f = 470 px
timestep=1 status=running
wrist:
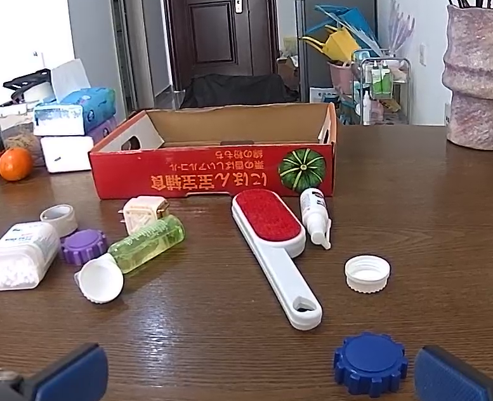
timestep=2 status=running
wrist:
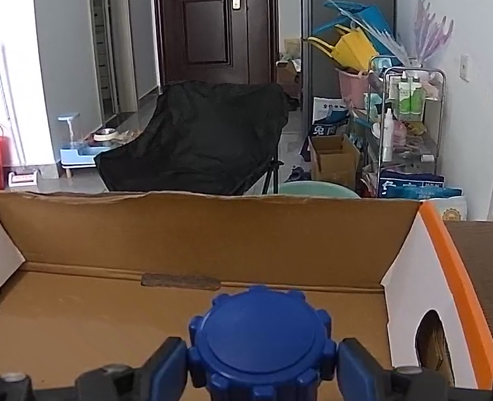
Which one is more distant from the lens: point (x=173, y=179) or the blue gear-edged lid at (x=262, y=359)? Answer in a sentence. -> Of point (x=173, y=179) and the blue gear-edged lid at (x=262, y=359), the camera is farther from point (x=173, y=179).
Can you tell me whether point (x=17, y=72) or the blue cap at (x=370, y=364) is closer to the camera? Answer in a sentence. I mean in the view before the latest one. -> Point (x=17, y=72) and the blue cap at (x=370, y=364) differ in depth, and the closer of them is the blue cap at (x=370, y=364).
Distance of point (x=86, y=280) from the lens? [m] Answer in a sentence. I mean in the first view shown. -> Relative to the camera, point (x=86, y=280) sits at a depth of 0.420 m.
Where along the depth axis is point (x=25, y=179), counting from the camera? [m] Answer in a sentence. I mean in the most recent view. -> Along the camera's viewing axis, point (x=25, y=179) is 2.606 m out.
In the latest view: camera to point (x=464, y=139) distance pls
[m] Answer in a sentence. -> Seen from the camera, point (x=464, y=139) lies at a depth of 1.530 m.
